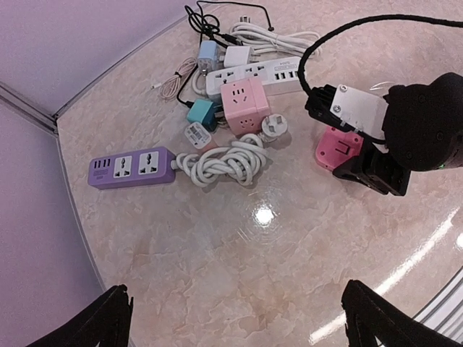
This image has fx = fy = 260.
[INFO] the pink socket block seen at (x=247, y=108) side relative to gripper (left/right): Right
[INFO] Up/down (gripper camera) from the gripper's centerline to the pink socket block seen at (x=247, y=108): Up
